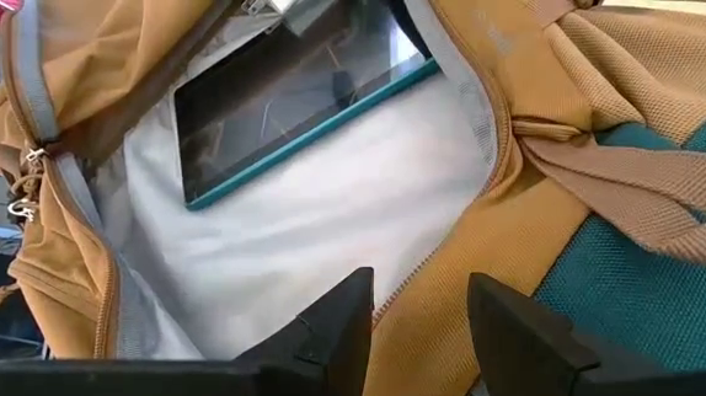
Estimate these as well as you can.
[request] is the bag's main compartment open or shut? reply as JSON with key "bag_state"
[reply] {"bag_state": "open"}
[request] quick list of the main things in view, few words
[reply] backpack, tablet, black gripper fingers
[request] My fingers need to get to the teal-edged dark tablet at [299, 103]. Left or right, up or down, forward or back, by how much each? Measure in cm. Use a full sentence.
[reply] In the end effector's own frame, reaching the teal-edged dark tablet at [299, 103] takes a move of 6.1 cm to the left, 4.2 cm up and 15.5 cm forward.
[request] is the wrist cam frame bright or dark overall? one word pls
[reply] Bright
